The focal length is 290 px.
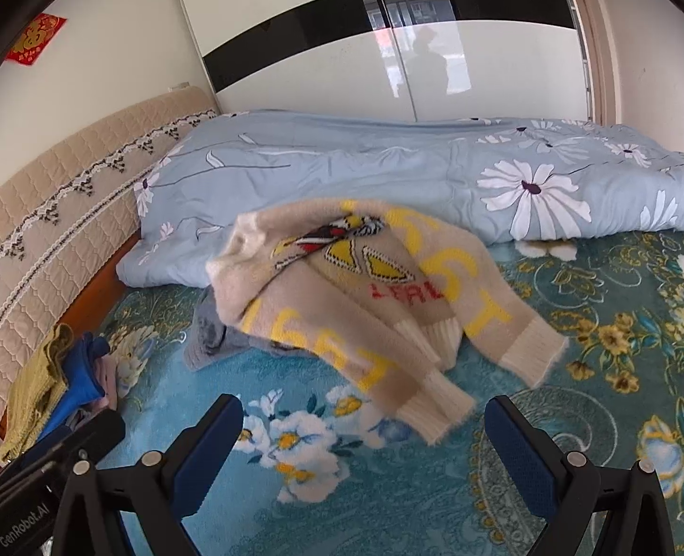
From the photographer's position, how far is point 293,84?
1312 mm

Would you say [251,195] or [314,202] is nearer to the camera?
[314,202]

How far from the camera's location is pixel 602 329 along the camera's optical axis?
0.755ft

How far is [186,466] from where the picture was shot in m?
0.061

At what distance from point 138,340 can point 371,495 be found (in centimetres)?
60.2

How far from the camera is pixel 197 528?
0.648 ft

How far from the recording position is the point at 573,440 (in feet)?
0.536

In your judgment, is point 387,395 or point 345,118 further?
point 345,118

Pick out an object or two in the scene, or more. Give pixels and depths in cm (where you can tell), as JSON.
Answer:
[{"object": "beige knitted sweater", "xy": [356, 294], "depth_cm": 29.0}, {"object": "quilted headboard", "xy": [48, 223]}, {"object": "cream sleeve cuff", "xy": [432, 413], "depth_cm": 22.5}, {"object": "grey garment", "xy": [209, 337], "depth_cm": 40.5}, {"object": "light-blue flowered duvet", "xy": [403, 180], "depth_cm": 54.6}, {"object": "teal flowered bedspread", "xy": [337, 508], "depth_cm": 19.7}]

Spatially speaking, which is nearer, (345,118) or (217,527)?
(217,527)

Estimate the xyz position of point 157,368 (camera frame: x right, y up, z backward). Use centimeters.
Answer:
(-34.0, -15.3, -43.5)

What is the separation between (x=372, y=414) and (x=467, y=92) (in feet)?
4.968

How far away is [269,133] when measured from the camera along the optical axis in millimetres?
820

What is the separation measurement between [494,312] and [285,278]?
240mm

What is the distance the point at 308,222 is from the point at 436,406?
0.816 ft

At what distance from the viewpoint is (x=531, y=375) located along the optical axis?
225 millimetres

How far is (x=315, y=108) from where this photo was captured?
1.380 metres

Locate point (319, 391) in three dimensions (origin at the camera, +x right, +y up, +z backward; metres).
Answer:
(-0.026, -0.126, -0.308)
